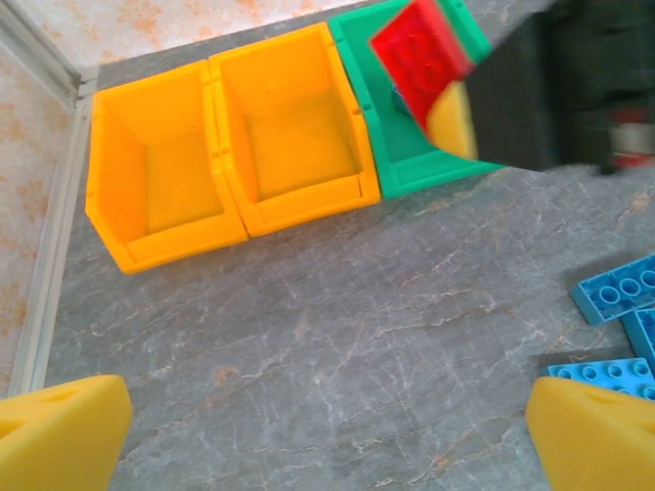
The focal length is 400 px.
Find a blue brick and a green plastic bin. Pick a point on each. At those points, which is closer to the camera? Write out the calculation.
Blue brick: at (621, 291), depth ≈ 29.0 cm
Green plastic bin: at (410, 166), depth ≈ 33.8 cm
Comparison: 29.0 < 33.8
Closer: blue brick
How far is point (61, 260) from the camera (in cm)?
41.8
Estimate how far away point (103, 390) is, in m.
0.08
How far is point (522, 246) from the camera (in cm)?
34.0
